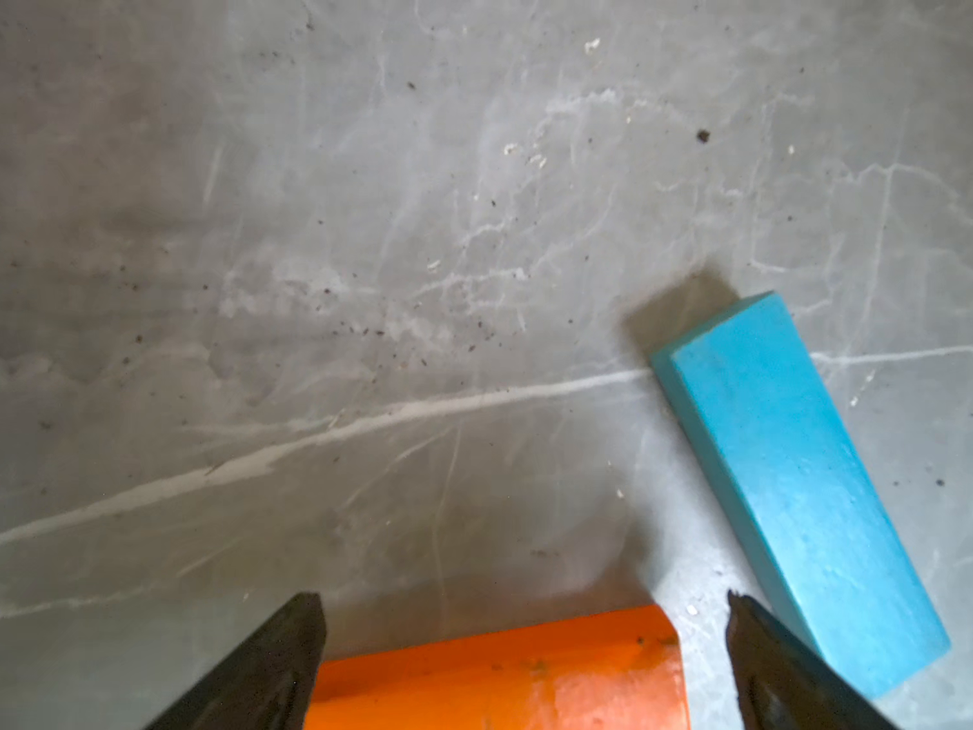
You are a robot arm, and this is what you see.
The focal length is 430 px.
Up or down in the image to point at the orange block near (494,690)? Format: JSON
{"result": "down"}
